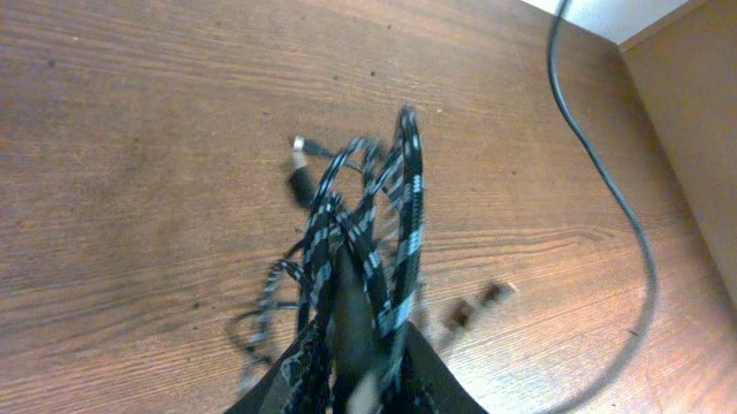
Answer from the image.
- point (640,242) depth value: 578 mm
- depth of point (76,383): 186 mm
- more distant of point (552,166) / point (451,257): point (552,166)
